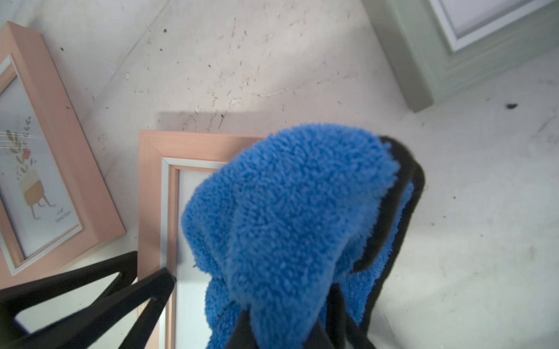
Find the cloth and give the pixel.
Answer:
(287, 211)

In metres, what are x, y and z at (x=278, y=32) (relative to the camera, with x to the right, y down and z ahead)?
(0.001, -0.087, 0.130)

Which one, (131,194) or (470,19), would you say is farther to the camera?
(131,194)

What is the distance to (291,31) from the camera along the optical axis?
0.128m

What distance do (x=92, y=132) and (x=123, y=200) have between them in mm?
65

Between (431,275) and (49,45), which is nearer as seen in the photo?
(431,275)

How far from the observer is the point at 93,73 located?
0.171 m

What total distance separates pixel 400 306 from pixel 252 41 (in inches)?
7.43

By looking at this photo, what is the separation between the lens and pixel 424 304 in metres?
0.120

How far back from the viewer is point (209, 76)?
0.472 feet

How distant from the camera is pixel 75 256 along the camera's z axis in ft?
0.547

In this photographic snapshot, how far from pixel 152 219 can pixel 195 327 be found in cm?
8.9

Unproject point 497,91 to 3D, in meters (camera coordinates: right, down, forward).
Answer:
(0.118, -0.040, 0.104)

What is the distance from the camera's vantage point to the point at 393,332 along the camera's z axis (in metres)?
0.125

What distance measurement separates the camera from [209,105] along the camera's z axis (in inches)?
5.71

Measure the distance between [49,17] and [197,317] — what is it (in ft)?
0.931

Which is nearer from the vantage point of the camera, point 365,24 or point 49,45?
point 365,24

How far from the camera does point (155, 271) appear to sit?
0.142 meters
